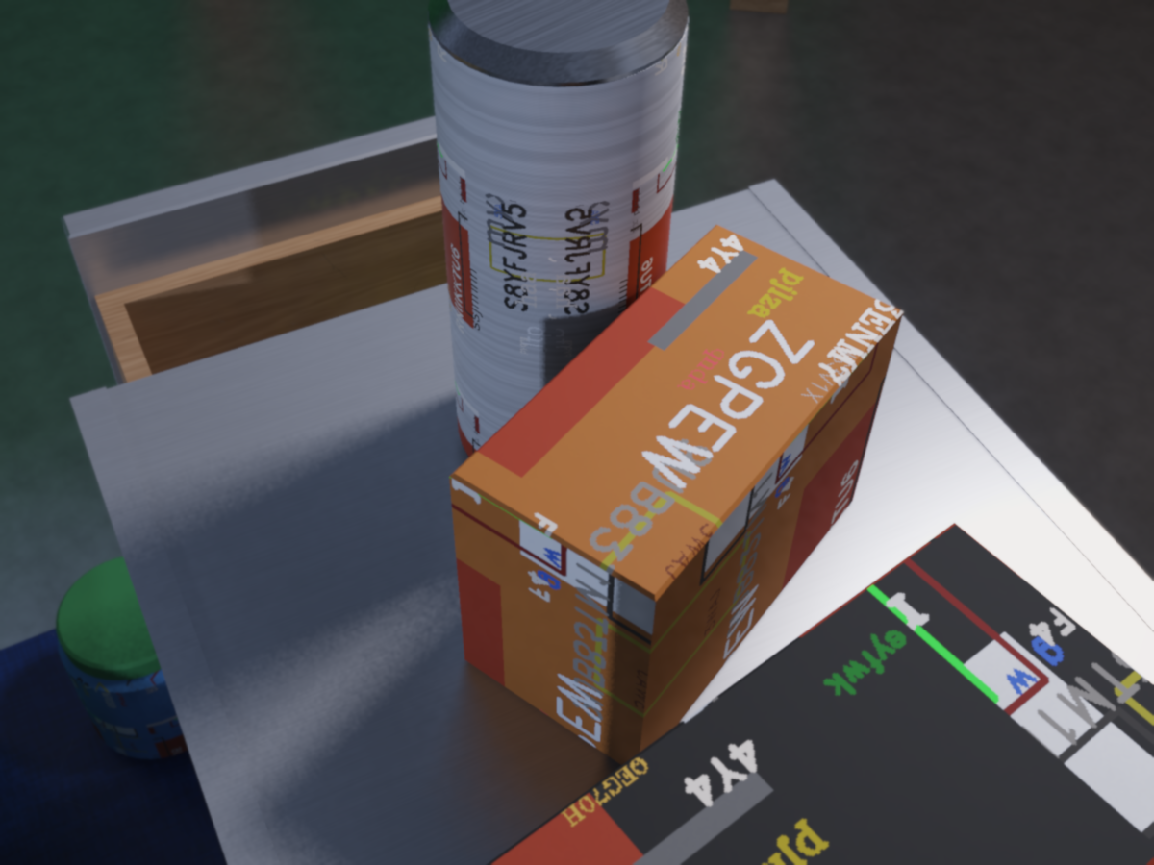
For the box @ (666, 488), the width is 0.120 meters.
